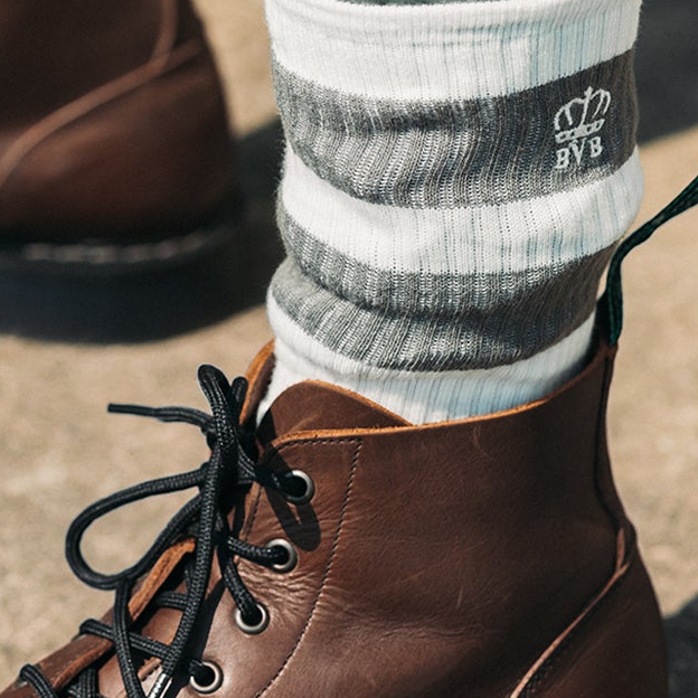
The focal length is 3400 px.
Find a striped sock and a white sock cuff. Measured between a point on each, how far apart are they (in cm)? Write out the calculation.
Striped sock: pixel (449, 188), depth ~ 91.3 cm
White sock cuff: pixel (453, 37), depth ~ 89.7 cm
Offset across the image ~ 4.1 cm
Depth offset = 91.3 - 89.7 = 1.6 cm
Distance = sqrt(offset across the image**2 + depth offset**2) = sqrt(4.1**2 + 1.6**2) = 4.4 cm
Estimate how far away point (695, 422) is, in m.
1.198
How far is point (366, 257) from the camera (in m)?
0.926
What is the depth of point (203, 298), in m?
1.260
